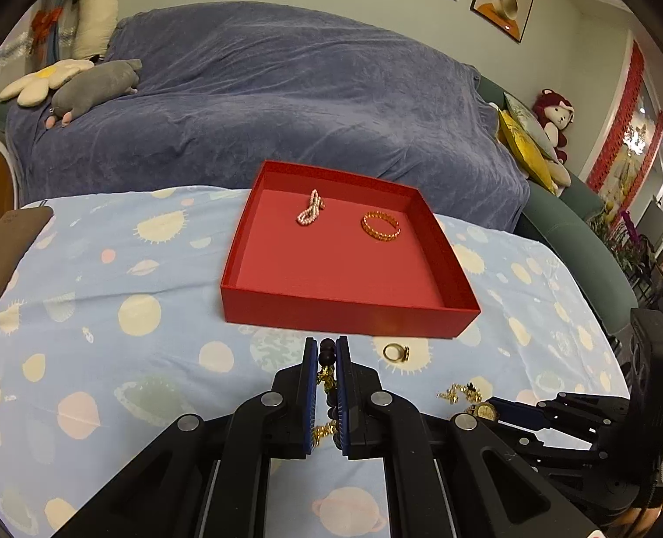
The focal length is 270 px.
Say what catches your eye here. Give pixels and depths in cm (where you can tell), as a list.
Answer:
- blue-covered sofa (282, 95): 86.7 cm
- black clover (458, 392): 22.6 cm
- gold watch (484, 409): 16.4 cm
- gold ring (394, 352)
- red tray (349, 312): 22.3 cm
- dark bead bracelet (327, 358)

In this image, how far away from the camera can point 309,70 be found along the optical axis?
35.44 inches

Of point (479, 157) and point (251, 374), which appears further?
point (479, 157)

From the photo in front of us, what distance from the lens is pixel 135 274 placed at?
0.227m

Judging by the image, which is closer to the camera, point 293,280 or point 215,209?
point 293,280

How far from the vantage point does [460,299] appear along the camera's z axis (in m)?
0.278

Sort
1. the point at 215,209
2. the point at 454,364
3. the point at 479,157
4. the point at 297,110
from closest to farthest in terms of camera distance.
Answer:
the point at 454,364 → the point at 215,209 → the point at 297,110 → the point at 479,157

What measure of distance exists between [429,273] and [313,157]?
0.562 metres

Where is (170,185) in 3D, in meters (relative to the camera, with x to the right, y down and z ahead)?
(-0.485, -0.257, 0.693)

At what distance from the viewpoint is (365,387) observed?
0.085 meters

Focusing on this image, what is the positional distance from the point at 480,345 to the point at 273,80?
3.639ft

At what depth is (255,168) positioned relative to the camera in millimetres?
729

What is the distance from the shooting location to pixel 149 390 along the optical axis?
158mm

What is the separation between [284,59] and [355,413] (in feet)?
3.983

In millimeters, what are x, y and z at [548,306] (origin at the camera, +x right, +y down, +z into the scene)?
(393, 63, 372)

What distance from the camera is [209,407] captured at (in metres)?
0.166

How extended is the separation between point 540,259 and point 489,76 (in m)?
1.558

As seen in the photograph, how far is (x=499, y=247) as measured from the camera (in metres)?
0.461
